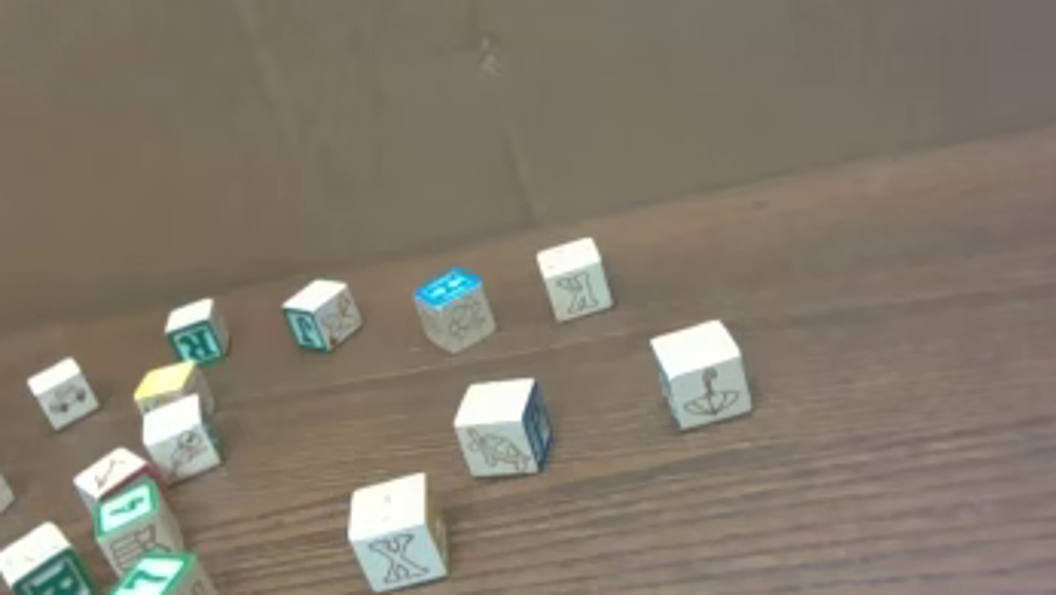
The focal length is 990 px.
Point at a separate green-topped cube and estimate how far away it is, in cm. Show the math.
Location: (135, 529)
Edge pixels: (99, 545), (170, 509)
Size in the image = √((170 − 99)² + (545 − 509)²) = 80 px
Physical size ≈ 3.4 cm
Distance = focal length × physical size ÷ size in the image = 990 × 3.4 ÷ 80 = 42.1 cm
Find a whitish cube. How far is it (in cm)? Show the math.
Location: (697, 355)
Edge pixels: (689, 326), (713, 421)
Size in the image = √((713 − 689)² + (421 − 326)²) = 98 px
Physical size ≈ 3.9 cm
Distance = focal length × physical size ÷ size in the image = 990 × 3.9 ÷ 98 = 39.4 cm
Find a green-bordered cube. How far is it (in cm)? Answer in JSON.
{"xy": [41, 566], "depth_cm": 42.5}
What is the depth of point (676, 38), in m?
0.56
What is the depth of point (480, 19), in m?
0.58
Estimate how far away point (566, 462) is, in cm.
41.2
